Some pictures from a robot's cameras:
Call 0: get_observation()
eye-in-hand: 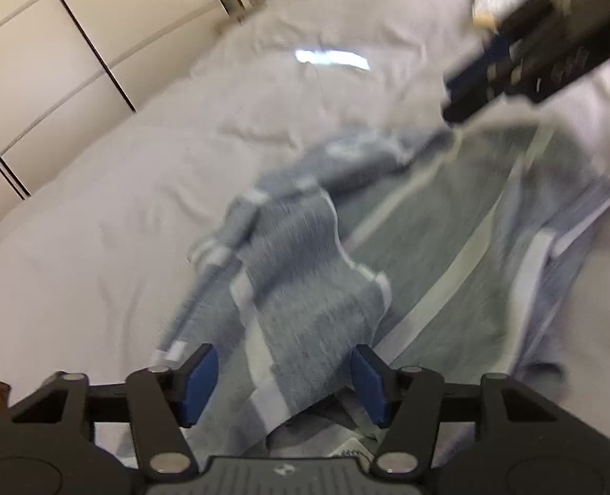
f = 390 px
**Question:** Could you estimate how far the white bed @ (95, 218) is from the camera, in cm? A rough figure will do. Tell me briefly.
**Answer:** 57 cm or so.

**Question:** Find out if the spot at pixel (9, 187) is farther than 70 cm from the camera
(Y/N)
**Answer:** Y

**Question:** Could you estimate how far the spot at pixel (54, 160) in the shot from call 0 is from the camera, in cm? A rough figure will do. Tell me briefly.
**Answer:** Somewhere near 168 cm.

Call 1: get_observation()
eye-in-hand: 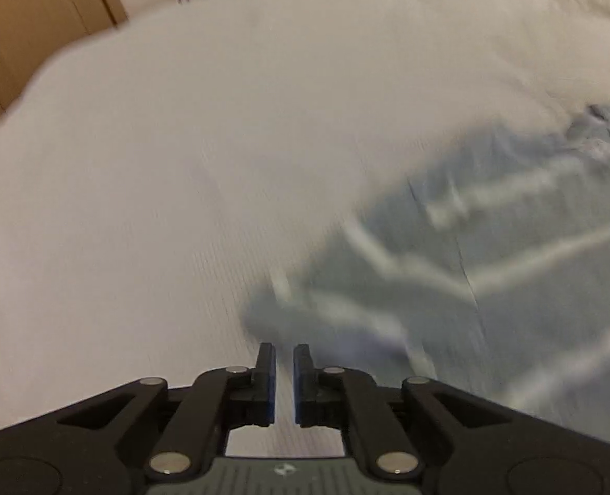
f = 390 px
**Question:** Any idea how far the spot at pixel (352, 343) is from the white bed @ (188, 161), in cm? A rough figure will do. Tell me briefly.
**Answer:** Estimated: 23 cm.

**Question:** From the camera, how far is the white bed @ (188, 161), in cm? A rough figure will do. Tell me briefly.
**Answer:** About 34 cm.

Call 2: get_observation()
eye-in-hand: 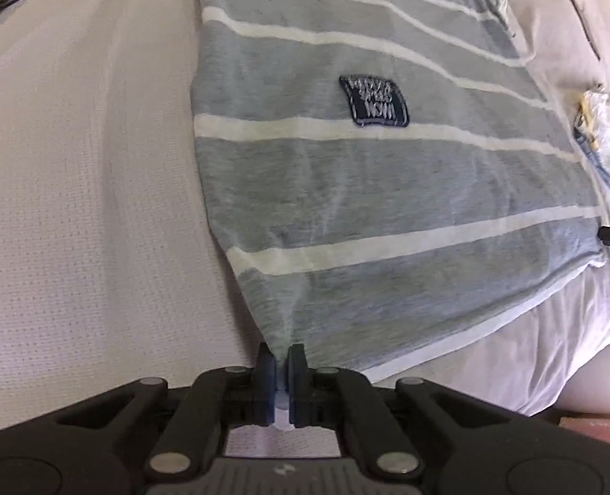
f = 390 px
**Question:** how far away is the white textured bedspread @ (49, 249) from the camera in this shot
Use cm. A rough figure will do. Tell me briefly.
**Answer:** About 15 cm.

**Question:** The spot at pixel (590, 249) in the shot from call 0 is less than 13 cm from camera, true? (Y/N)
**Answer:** N

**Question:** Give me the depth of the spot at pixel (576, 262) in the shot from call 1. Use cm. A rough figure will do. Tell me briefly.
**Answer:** 23 cm or so.

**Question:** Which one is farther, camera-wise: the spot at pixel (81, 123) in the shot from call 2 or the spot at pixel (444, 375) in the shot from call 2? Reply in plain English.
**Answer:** The spot at pixel (444, 375) in the shot from call 2, I'd say.

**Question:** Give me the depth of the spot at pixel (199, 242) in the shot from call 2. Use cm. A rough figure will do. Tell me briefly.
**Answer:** 17 cm from the camera.

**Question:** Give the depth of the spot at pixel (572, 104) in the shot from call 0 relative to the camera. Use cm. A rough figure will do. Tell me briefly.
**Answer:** 28 cm from the camera.

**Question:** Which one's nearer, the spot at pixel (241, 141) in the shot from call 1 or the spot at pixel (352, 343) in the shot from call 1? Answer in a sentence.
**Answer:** The spot at pixel (352, 343) in the shot from call 1 is closer.

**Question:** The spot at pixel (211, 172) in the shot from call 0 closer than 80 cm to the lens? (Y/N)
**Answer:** Y

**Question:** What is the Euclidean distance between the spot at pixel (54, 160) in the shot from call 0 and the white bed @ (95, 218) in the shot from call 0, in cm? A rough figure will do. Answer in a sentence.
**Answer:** I get 153 cm.

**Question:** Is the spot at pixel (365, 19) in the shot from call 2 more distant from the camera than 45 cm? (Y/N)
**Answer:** N

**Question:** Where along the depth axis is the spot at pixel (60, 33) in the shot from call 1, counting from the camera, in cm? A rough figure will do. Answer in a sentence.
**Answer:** The camera is 121 cm from the spot at pixel (60, 33) in the shot from call 1.

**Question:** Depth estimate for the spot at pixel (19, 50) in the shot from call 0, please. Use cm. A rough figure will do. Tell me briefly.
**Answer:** About 137 cm from the camera.

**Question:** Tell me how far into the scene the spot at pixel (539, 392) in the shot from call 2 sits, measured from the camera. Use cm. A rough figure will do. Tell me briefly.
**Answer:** 28 cm from the camera.

